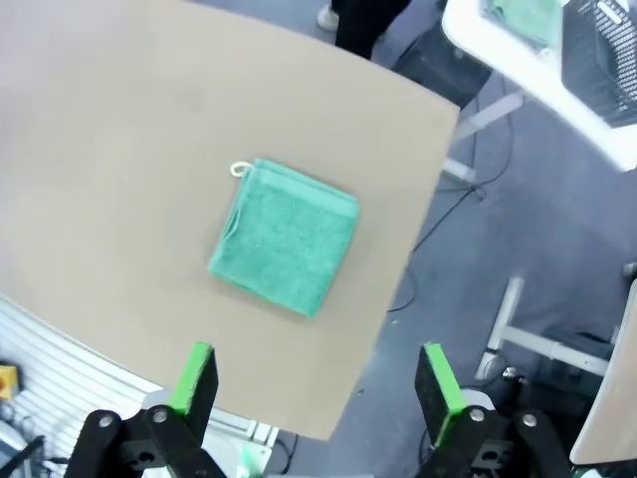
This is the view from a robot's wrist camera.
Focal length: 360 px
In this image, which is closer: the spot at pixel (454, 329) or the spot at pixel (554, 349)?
the spot at pixel (554, 349)
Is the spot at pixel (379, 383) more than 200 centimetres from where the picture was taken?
no
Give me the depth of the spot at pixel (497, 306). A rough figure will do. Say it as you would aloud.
one hundred fifty-four centimetres
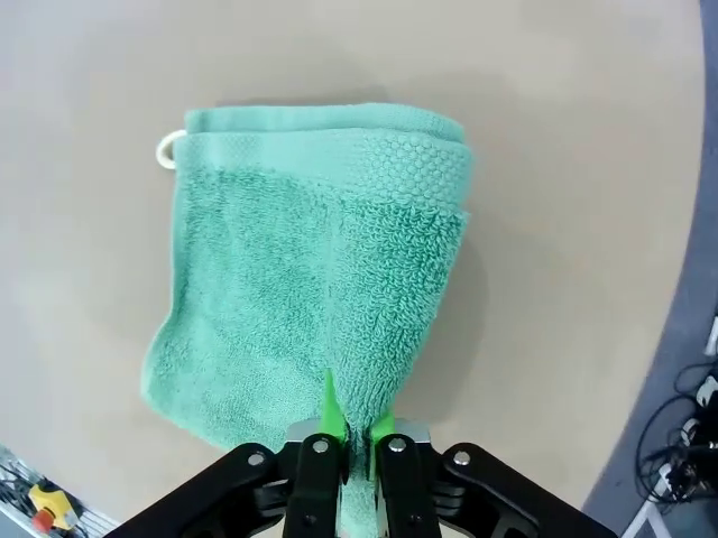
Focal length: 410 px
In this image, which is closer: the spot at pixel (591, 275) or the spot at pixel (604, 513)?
the spot at pixel (591, 275)
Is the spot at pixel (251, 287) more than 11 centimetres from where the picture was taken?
yes
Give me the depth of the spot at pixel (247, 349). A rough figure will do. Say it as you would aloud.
nineteen centimetres
